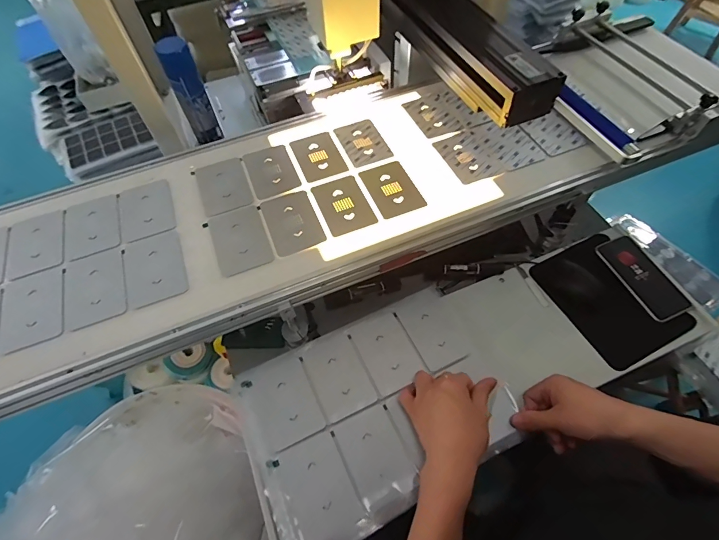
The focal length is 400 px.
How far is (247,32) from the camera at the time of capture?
1066 mm

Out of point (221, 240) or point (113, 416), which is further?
point (113, 416)

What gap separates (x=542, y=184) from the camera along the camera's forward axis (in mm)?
634

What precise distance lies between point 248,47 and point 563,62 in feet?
2.46

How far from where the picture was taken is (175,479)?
650 mm

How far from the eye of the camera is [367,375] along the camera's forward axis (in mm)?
595

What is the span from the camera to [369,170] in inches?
25.81

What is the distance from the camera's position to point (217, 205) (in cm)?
62.8

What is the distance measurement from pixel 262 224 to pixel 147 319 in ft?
0.67

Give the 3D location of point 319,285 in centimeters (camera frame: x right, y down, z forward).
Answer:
(-5.7, 2.2, 56.2)

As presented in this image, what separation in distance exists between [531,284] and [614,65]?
1.499 feet

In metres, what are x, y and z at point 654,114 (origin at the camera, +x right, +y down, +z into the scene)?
(0.519, -0.274, 0.697)

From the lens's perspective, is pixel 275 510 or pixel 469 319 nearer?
pixel 275 510

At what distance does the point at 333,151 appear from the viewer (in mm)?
686

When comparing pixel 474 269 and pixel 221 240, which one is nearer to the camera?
pixel 221 240

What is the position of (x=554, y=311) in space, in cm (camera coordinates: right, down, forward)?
(33.2, 7.1, 67.4)

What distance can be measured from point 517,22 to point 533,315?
4.475 ft

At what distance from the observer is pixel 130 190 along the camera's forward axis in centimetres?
65.5

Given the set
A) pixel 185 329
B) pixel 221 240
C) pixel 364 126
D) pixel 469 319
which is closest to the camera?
pixel 185 329

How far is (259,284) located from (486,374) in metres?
0.36

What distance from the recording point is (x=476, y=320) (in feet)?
2.14

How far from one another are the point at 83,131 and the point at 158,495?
4.118 ft

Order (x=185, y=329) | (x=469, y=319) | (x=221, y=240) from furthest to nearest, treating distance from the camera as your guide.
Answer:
(x=469, y=319) → (x=221, y=240) → (x=185, y=329)
